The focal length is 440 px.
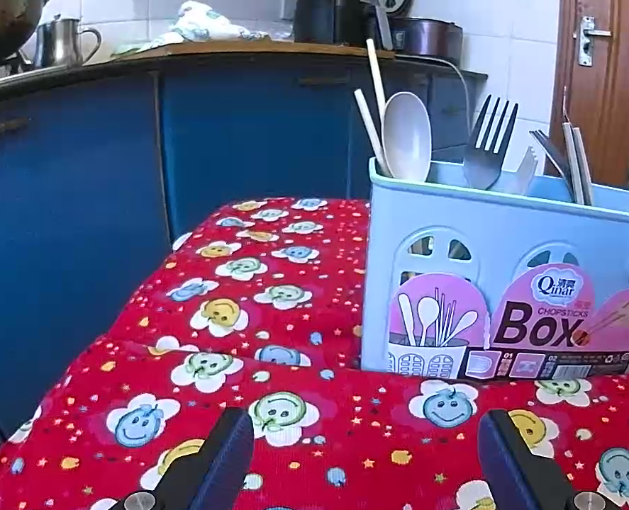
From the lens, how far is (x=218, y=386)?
0.759ft

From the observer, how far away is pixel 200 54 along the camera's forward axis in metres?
0.613

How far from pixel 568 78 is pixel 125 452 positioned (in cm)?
156.4

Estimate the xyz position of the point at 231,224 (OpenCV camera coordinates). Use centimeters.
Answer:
(-8.7, -3.3, 45.4)

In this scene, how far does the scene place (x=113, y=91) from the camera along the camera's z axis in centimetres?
54.0

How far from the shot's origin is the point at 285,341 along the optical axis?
0.291 metres

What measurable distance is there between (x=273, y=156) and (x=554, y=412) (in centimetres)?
71.0

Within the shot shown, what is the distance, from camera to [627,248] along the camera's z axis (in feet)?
0.623

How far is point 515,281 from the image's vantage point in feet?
0.670

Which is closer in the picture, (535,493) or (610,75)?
(535,493)

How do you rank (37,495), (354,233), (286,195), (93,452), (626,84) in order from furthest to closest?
(626,84), (286,195), (354,233), (93,452), (37,495)

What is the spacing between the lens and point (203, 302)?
312 millimetres

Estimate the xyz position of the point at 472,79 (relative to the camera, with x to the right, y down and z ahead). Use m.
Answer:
(0.548, -0.648, 1.421)

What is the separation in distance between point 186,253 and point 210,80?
0.389 metres

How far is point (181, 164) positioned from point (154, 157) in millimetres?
51

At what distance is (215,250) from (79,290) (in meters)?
0.319

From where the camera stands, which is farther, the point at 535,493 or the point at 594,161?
the point at 594,161

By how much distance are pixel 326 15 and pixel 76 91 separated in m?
0.848

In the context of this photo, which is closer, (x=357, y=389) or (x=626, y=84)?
(x=357, y=389)

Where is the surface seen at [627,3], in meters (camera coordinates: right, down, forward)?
(0.965, -0.871, 0.980)

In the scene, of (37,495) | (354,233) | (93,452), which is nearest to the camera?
(37,495)

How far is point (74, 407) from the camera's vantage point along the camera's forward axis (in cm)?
20.7

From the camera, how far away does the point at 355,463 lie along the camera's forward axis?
178 millimetres
